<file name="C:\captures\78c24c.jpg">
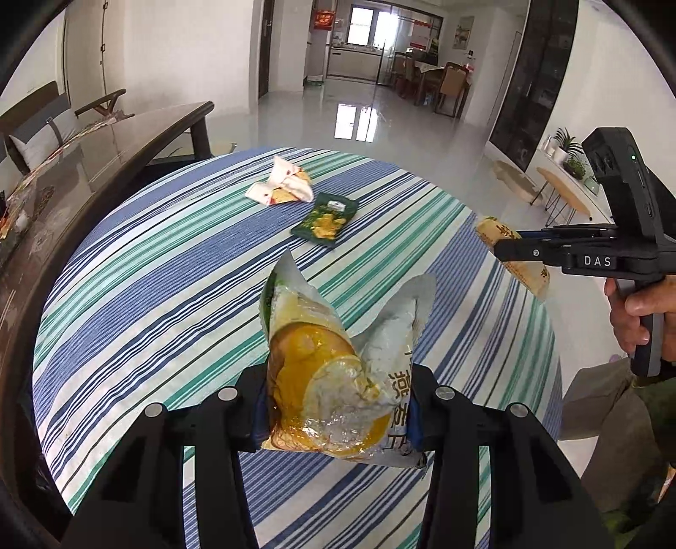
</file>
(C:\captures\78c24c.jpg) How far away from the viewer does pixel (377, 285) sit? About 0.257 m
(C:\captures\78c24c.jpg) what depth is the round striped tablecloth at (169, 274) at About 0.234 m
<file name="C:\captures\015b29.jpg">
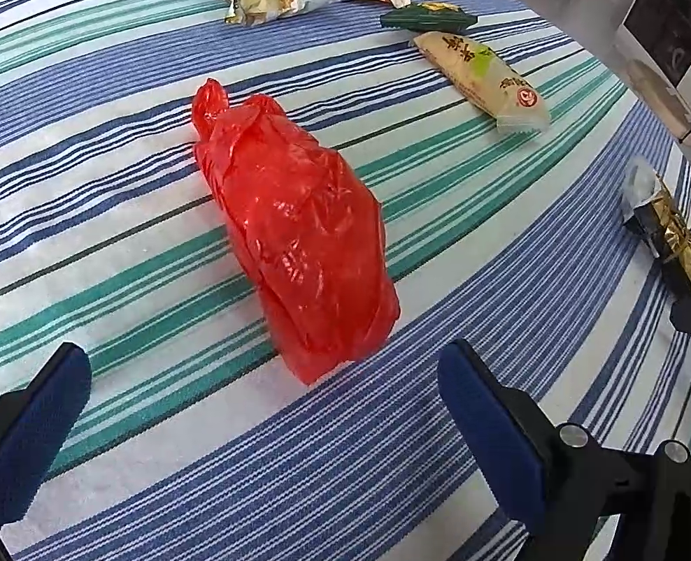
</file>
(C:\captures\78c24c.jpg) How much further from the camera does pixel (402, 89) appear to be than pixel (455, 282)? About 3.076 m
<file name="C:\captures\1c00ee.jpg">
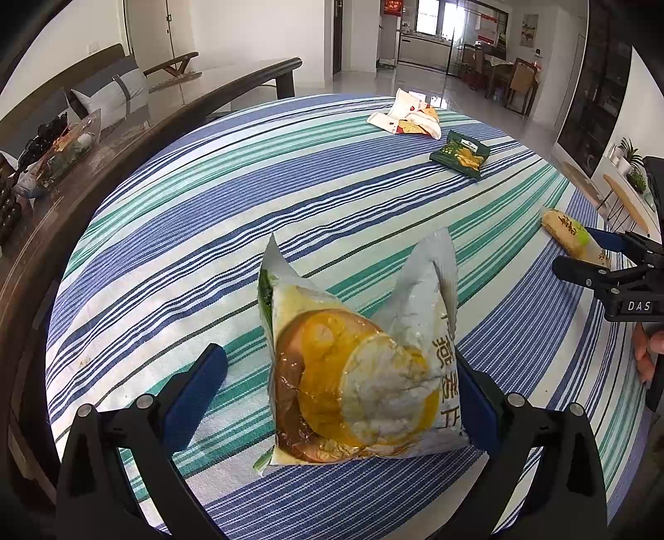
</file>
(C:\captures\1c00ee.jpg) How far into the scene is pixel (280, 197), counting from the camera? About 0.179 m
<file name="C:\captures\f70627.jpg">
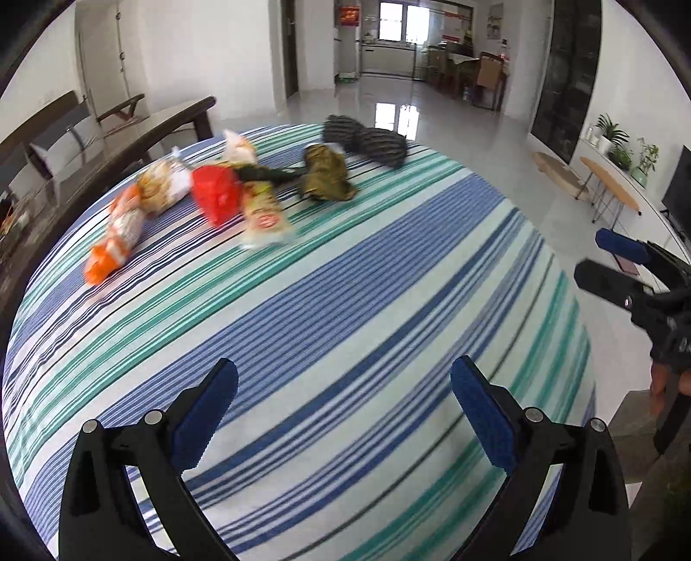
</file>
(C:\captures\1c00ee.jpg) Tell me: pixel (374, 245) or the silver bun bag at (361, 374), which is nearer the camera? The silver bun bag at (361, 374)
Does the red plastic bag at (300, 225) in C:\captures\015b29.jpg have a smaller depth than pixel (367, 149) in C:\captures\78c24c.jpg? Yes
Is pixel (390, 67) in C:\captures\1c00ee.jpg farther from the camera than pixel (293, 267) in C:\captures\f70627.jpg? Yes
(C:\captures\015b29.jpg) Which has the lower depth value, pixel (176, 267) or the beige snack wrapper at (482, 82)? Pixel (176, 267)
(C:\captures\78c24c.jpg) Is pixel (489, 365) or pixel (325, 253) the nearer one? Pixel (489, 365)
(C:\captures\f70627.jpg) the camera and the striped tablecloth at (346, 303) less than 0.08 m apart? No
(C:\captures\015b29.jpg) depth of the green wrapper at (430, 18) About 0.219 m
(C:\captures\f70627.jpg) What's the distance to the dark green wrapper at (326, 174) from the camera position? About 0.216 m
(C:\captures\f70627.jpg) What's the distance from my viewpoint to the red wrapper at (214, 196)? About 0.176 m
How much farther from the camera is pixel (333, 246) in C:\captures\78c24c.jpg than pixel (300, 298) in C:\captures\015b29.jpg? 0.191 m
